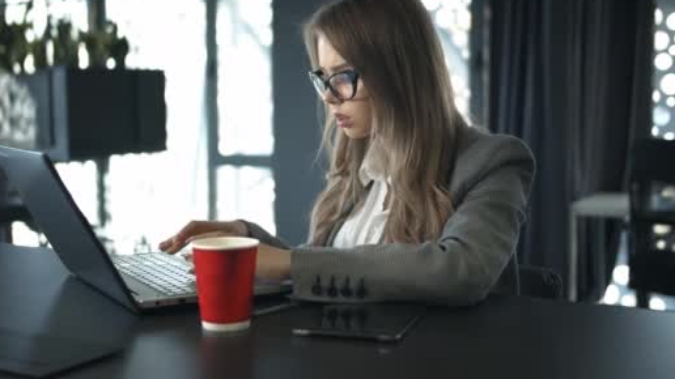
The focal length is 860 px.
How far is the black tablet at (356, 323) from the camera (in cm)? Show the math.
Opposite edges: (301, 319), (414, 324)
Physical span: about 13.9 cm
Apparent span = sqrt((414 - 301)^2 + (324 - 319)^2) = 113 px
Depth = focal length * physical span / apparent span = 860 * 13.9 / 113 = 105.8 cm
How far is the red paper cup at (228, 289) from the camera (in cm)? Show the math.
Opposite edges: (224, 236), (224, 331)
Physical span: about 11.2 cm
Apparent span = 331 - 236 = 95 px
Depth = focal length * physical span / apparent span = 860 * 11.2 / 95 = 101.4 cm
